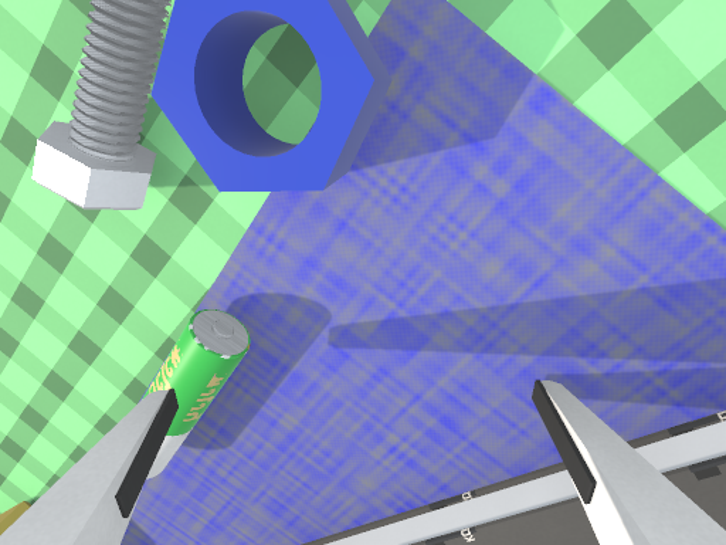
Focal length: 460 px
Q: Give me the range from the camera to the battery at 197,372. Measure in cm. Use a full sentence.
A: In this image, the depth of the battery at 197,372 is roughly 10.0 centimeters.
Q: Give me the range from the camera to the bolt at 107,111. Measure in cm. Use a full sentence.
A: In this image, the depth of the bolt at 107,111 is roughly 8.2 centimeters.
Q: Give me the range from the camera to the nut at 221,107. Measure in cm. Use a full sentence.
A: In this image, the depth of the nut at 221,107 is roughly 8.1 centimeters.
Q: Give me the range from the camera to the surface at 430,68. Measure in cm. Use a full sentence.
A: In this image, the depth of the surface at 430,68 is roughly 8.1 centimeters.
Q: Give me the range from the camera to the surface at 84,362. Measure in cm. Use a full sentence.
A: In this image, the depth of the surface at 84,362 is roughly 12.7 centimeters.
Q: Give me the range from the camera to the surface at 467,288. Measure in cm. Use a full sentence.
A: In this image, the depth of the surface at 467,288 is roughly 9.4 centimeters.
